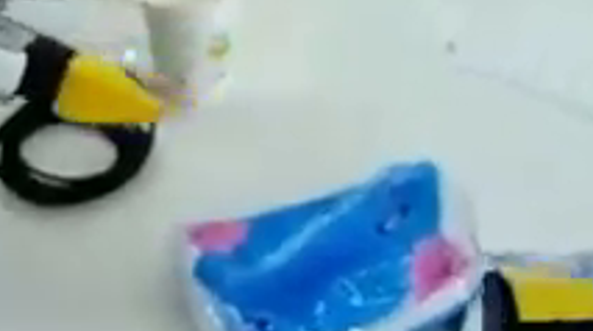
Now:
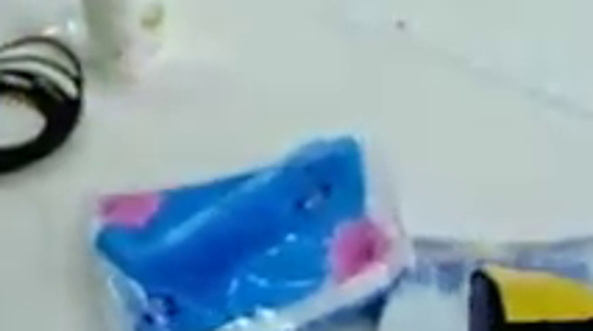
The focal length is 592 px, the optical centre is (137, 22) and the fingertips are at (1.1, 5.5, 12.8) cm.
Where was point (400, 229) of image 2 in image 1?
[475, 247]
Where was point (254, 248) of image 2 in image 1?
[343, 270]
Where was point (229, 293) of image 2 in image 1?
[318, 314]
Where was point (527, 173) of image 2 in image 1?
[585, 188]
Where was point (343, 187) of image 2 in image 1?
[420, 208]
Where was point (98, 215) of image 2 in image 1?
[190, 243]
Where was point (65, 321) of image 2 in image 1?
out of view
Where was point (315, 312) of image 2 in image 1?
[401, 329]
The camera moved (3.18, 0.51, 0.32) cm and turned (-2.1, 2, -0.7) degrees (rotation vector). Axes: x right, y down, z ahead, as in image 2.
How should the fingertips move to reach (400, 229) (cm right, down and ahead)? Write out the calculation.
Same point in image 1: (475, 247)
Lens distortion: too large to triangulate
Depth by eye ≈ 23.3 cm
Right of the camera ≈ 11.7 cm
Down from the camera ≈ 9.2 cm
Offset = (right, down, depth) − fingertips = (11.7, 9.2, 23.3) − (1.1, 5.5, 12.8) = (10.6, 3.7, 10.5) cm
Would closing now pinch that exact spot? no
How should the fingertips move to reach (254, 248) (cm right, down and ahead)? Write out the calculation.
Same point in image 1: (343, 270)
Lens distortion: too large to triangulate
Depth by eye ≈ 24.5 cm
Right of the camera ≈ 5.2 cm
Down from the camera ≈ 10.0 cm
Offset = (right, down, depth) − fingertips = (5.2, 10.0, 24.5) − (1.1, 5.5, 12.8) = (4.1, 4.5, 11.7) cm
Would closing now pinch that exact spot? no
